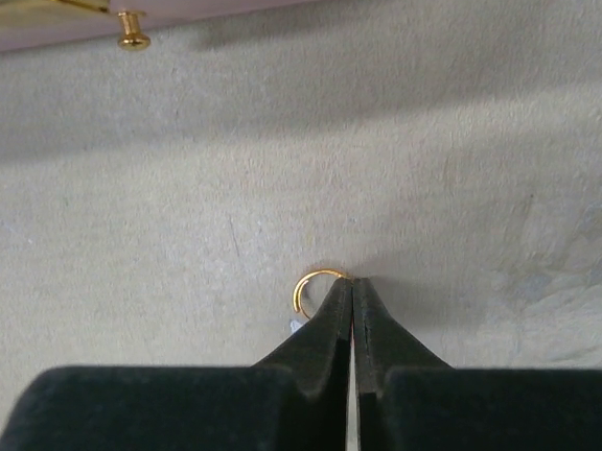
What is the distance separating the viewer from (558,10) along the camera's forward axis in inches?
4.61

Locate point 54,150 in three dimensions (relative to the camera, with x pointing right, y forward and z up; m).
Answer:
(-0.077, 0.154, 0.023)

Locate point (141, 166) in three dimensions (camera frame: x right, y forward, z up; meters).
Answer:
(-0.050, 0.151, 0.018)

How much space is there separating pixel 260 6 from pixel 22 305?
0.135 m

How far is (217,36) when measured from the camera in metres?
0.135

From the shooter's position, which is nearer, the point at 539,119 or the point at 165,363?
the point at 539,119

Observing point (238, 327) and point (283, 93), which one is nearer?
point (283, 93)

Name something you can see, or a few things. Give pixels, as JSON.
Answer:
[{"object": "gold ring", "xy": [316, 273]}]

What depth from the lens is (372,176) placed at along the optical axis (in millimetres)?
140

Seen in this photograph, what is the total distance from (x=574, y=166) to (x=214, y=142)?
4.33 inches

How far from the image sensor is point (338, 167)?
0.141 meters

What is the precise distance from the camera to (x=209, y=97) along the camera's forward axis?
0.461 ft

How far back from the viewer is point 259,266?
0.156 m

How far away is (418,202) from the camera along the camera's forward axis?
0.460 feet

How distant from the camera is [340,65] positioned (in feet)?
0.431

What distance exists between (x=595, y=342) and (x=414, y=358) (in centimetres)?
10.6

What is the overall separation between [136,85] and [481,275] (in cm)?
12.3

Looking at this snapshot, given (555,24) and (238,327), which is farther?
(238,327)
